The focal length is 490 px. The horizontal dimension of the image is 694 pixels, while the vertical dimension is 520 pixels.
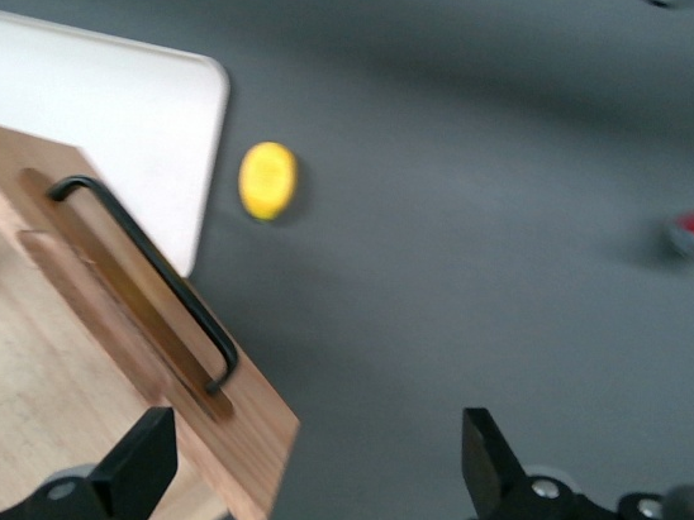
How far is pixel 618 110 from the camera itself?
0.536 meters

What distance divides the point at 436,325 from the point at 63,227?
40.4 centimetres

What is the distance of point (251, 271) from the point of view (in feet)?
1.886

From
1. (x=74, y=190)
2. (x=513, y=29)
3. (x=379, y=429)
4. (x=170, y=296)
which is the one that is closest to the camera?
(x=74, y=190)

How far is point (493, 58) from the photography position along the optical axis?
0.536m

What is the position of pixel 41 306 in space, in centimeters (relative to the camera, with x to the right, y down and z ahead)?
(-23.5, 3.6, 37.1)

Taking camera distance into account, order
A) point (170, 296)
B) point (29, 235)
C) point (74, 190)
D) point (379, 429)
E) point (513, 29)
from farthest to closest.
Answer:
point (379, 429) → point (513, 29) → point (170, 296) → point (74, 190) → point (29, 235)

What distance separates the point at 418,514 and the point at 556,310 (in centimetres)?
29.8

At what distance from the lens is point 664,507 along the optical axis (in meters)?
0.088

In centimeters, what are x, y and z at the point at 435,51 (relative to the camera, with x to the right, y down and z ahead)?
(9.8, -23.3, 53.8)

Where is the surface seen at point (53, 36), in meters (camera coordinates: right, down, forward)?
(-0.340, -0.260, 0.552)

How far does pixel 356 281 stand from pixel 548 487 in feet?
1.562

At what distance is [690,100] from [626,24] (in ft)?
0.362

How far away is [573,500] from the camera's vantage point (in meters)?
0.094

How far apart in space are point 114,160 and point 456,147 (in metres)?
0.396

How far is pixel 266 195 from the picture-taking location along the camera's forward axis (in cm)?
52.1

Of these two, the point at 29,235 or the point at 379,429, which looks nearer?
the point at 29,235

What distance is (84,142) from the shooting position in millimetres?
564

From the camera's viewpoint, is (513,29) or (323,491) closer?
(513,29)

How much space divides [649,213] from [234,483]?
1.700 ft

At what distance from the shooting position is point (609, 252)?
1.817ft

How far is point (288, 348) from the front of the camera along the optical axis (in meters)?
0.583

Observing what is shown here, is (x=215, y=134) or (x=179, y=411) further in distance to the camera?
(x=215, y=134)
